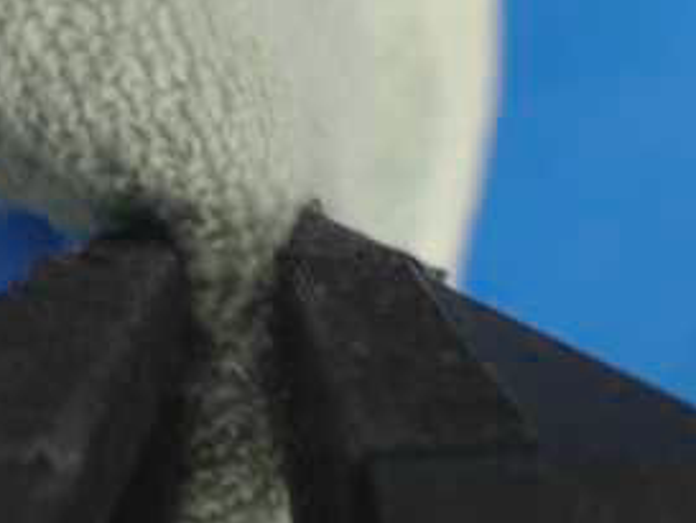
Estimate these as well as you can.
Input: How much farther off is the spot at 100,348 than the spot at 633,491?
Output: 0.021 meters.
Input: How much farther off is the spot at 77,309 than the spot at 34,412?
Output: 0.022 meters.
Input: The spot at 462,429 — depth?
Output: 0.103 meters.
